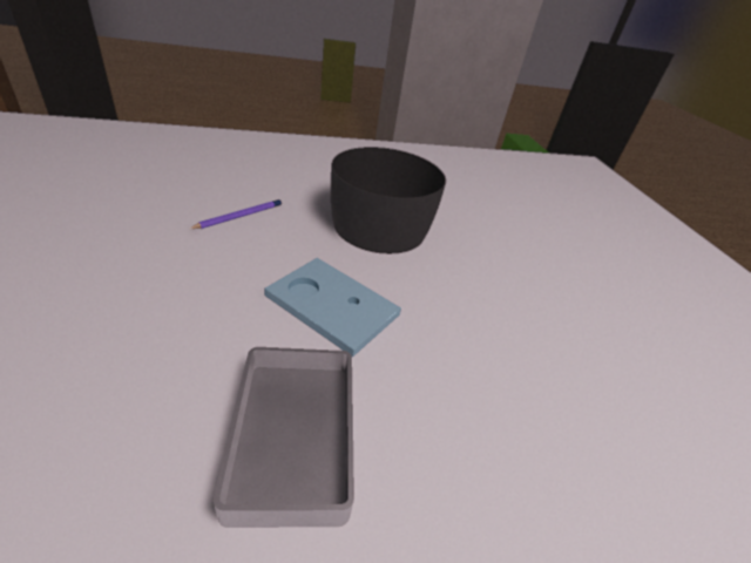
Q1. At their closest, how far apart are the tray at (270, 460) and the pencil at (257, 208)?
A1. roughly 179 millimeters

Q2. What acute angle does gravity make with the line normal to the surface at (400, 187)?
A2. roughly 83°

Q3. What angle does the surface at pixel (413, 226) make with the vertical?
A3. roughly 6°

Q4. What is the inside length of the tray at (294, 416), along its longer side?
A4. roughly 96 millimeters

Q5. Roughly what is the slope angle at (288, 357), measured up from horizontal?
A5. roughly 88°

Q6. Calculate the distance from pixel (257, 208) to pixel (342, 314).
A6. roughly 179 millimeters

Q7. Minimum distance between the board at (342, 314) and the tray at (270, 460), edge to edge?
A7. roughly 14 millimeters

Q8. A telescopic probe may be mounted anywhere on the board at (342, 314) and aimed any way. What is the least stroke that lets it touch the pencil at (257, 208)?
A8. roughly 104 millimeters

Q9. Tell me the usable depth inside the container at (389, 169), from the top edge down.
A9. roughly 62 millimeters

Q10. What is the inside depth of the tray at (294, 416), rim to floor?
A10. roughly 18 millimeters

